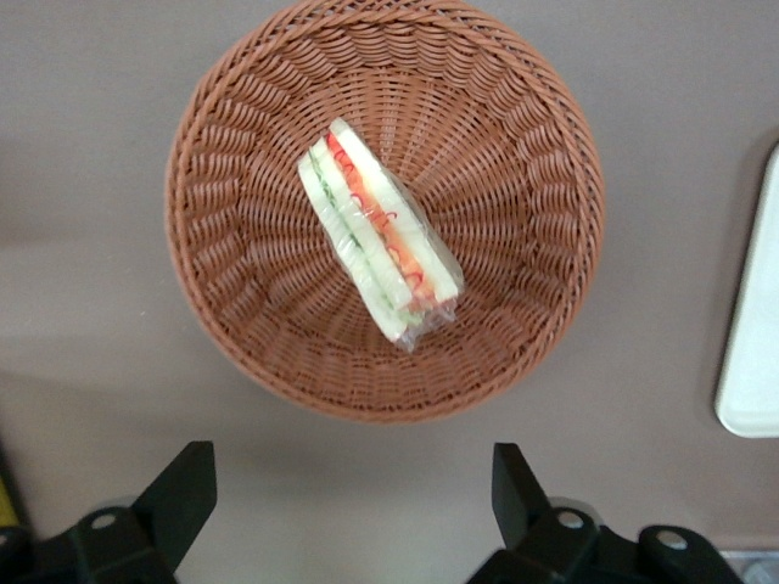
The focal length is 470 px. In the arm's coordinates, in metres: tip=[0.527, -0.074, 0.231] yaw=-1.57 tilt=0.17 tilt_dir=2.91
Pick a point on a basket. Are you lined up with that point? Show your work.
Basket: pixel (244, 329)
Where the gripper would land: (376, 332)
Gap right in the picture ~ -0.108 m
Gap up in the picture ~ -0.036 m
Picture right, in the arm's axes = (cos(yaw), sin(yaw)) = (cos(-1.57), sin(-1.57)) = (0.001, -1.000)
Picture up, in the arm's axes = (-sin(yaw), cos(yaw)) = (1.000, 0.001)
Move = gap right * picture right + gap up * picture up = -0.108 * (0.001, -1.000) + (-0.036) * (1.000, 0.001) = (-0.036, 0.108) m
New position = tip + move = (0.527, -0.074) + (-0.036, 0.108) = (0.491, 0.034) m
Distance to move = sqrt((-0.036)**2 + 0.108**2) = 0.114 m
Lined up (within 0.02 m)? 0.114 >= 0.02, so no
